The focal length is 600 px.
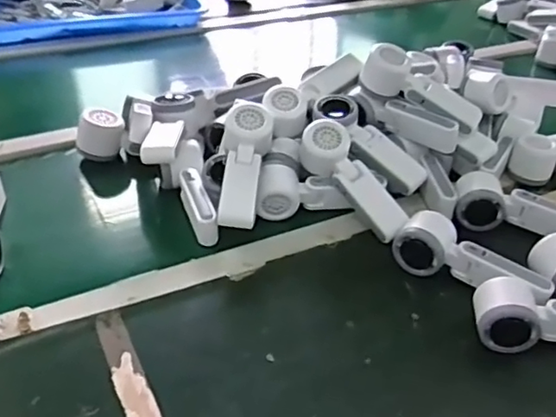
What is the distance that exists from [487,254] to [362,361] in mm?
182

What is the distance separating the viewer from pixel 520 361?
58.4 cm

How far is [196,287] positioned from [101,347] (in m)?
0.113

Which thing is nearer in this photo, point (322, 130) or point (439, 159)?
point (322, 130)

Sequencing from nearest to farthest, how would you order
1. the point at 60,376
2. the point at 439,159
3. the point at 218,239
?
the point at 60,376 < the point at 218,239 < the point at 439,159

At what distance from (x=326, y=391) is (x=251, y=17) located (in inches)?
38.32

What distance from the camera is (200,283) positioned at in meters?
0.641

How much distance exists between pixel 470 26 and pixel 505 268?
922 millimetres

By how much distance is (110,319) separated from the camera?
596mm

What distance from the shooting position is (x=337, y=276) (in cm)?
65.3

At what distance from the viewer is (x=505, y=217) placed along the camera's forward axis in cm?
71.7

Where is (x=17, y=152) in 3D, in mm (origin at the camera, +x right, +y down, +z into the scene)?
(-357, -77, 852)

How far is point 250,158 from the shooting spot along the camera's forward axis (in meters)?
0.711

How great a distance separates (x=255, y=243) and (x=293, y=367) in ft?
0.596

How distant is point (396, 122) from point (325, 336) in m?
0.334

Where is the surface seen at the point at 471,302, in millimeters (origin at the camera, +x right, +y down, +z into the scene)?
(198, 96, 608)

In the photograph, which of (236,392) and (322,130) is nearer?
(236,392)

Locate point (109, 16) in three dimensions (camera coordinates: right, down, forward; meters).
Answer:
(-0.323, -0.367, 1.177)

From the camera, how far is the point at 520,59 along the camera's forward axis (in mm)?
1173

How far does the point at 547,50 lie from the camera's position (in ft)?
3.671

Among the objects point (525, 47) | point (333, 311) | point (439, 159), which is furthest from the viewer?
point (525, 47)

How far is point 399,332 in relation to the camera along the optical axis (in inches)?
23.57

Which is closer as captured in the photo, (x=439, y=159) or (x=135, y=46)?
(x=439, y=159)
